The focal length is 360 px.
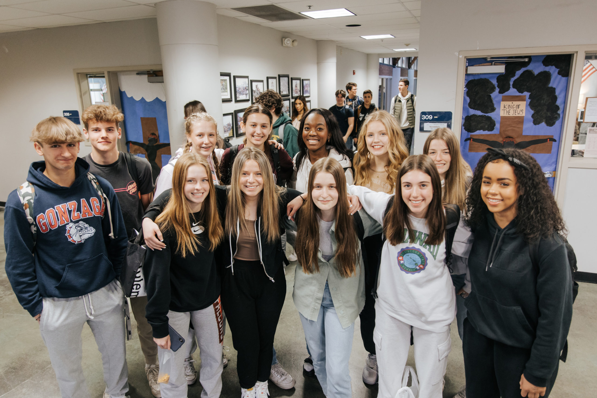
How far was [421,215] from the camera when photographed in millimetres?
1734

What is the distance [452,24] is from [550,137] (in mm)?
1456

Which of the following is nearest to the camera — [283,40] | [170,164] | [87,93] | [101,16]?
[170,164]

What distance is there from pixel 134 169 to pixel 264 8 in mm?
3405

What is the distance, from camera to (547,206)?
1.43 meters

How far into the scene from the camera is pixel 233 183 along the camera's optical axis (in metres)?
1.91

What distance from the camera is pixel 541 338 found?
145 cm

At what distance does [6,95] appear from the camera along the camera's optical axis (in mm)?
6027

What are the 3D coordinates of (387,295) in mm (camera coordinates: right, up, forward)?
(446, -485, 1805)

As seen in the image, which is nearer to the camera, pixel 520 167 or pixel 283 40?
pixel 520 167

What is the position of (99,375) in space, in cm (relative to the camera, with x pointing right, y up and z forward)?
(-139, -123, 253)

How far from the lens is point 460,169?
7.22ft

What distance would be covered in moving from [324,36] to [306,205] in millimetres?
7270

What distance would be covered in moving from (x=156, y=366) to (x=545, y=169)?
3913mm

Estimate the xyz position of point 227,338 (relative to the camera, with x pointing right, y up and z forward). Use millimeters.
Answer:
(-574, -1133, 2939)

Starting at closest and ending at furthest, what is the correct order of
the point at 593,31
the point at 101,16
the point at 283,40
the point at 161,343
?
the point at 161,343
the point at 593,31
the point at 101,16
the point at 283,40

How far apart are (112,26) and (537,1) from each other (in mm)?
5086

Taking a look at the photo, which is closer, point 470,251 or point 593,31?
point 470,251

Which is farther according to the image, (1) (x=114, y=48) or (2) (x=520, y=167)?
(1) (x=114, y=48)

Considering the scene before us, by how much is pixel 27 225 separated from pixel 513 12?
4.01 metres

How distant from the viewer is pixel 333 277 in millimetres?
1905

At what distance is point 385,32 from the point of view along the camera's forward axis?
7.61 metres

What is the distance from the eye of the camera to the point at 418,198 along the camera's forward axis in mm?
1644
